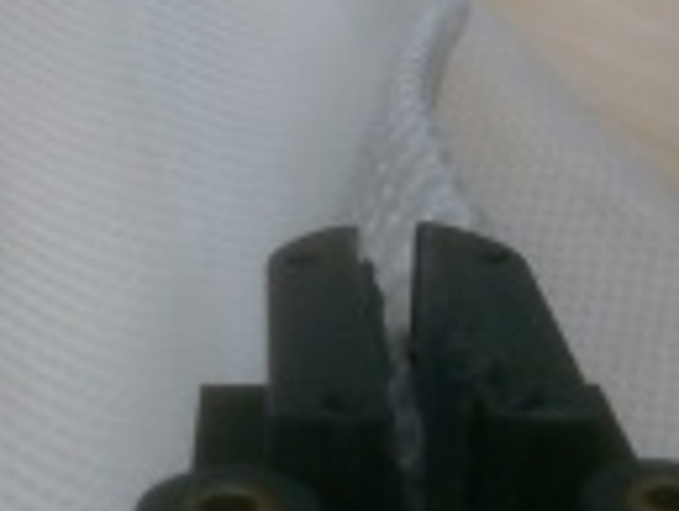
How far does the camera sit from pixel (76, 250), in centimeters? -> 23.8 cm
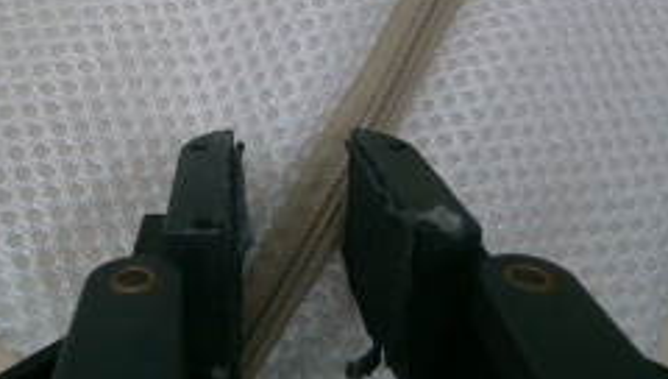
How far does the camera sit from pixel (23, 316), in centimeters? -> 8.5 cm
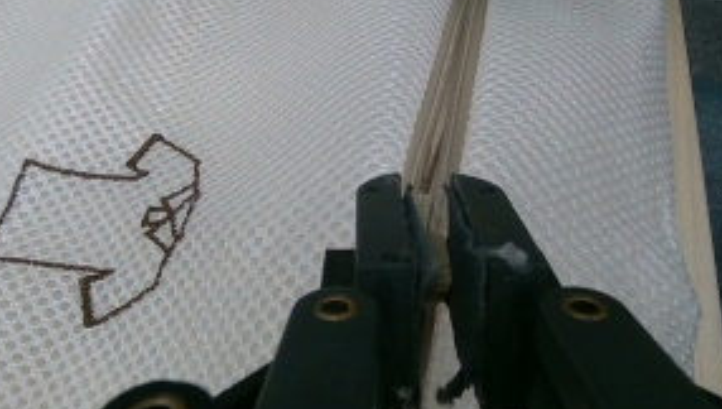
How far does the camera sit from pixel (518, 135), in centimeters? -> 17.4 cm
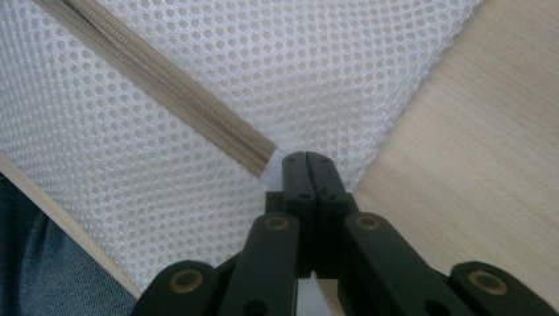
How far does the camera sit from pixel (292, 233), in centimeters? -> 6.2 cm
